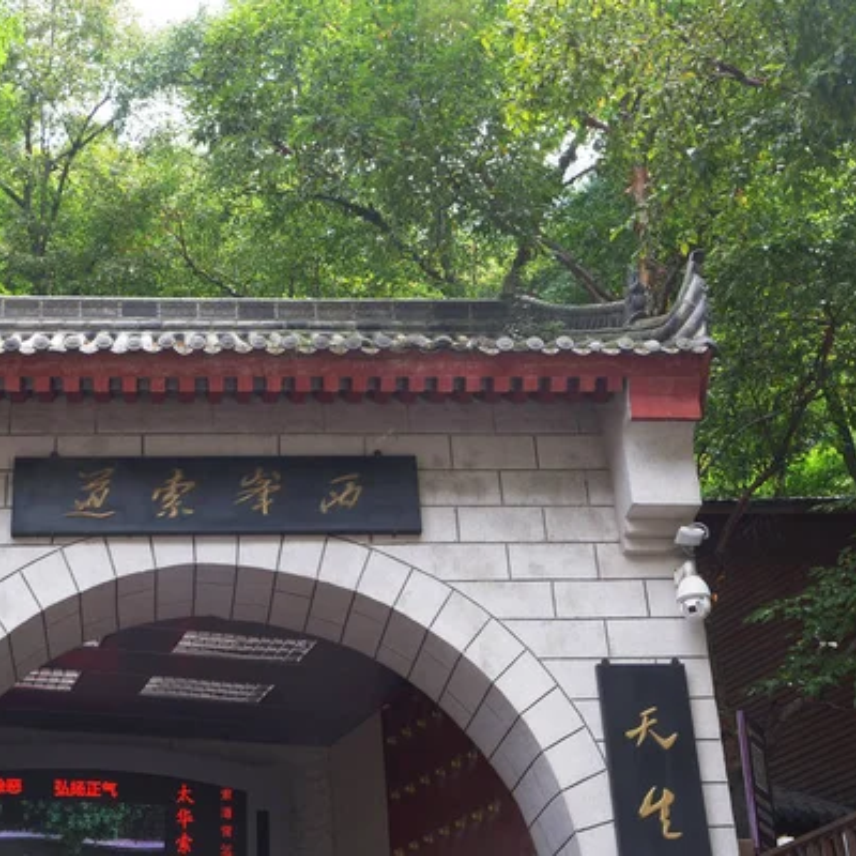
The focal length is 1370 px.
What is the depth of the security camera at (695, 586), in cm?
728.1
